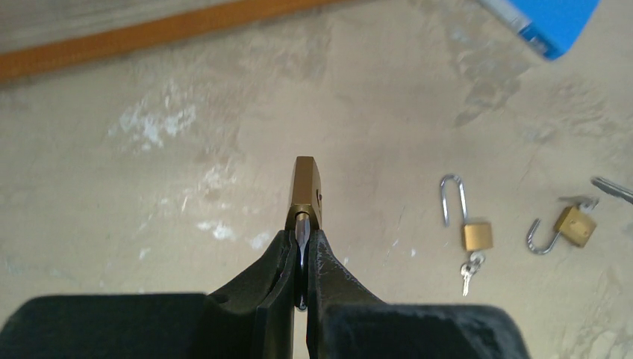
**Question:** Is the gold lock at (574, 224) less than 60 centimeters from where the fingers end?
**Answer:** yes

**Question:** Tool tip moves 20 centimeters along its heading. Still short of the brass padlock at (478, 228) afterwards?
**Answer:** no

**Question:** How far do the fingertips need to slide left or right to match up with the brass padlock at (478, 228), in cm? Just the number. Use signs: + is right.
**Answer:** 17.1

